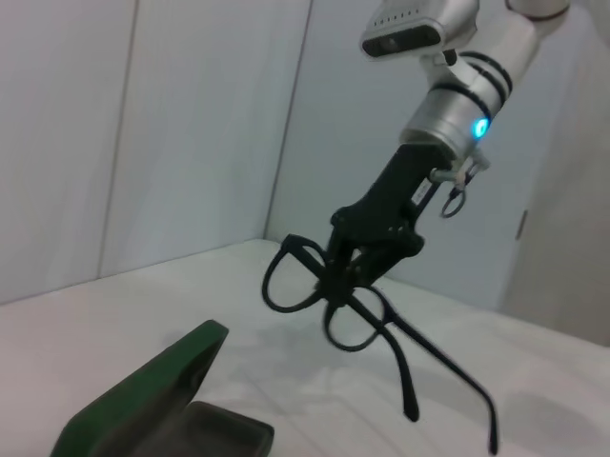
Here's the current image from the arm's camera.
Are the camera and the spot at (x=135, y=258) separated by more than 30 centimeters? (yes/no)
yes

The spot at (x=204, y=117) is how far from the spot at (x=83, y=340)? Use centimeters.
Looks like 33.2 centimeters.

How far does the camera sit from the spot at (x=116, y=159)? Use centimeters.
Maybe 60.8 centimeters.

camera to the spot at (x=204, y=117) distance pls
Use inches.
28.6 inches, roughly.

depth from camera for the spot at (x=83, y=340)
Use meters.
The spot at (x=83, y=340) sits about 0.506 meters away.

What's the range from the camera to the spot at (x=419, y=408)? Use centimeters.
Estimated at 50.7 centimeters.

